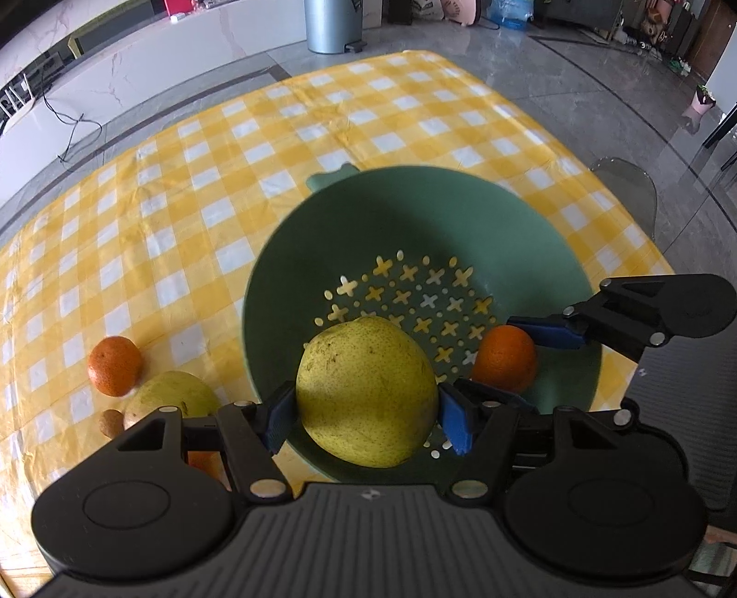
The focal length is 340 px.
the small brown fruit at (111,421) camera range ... 7.6 inches
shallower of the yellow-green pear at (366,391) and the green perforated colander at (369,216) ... the yellow-green pear
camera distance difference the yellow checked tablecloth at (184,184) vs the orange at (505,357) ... 5.3 inches
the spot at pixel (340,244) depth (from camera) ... 9.0 inches
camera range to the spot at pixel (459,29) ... 55.5 inches
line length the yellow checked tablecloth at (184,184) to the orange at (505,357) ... 13.3 inches
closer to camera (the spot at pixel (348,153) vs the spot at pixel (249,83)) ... the spot at pixel (348,153)
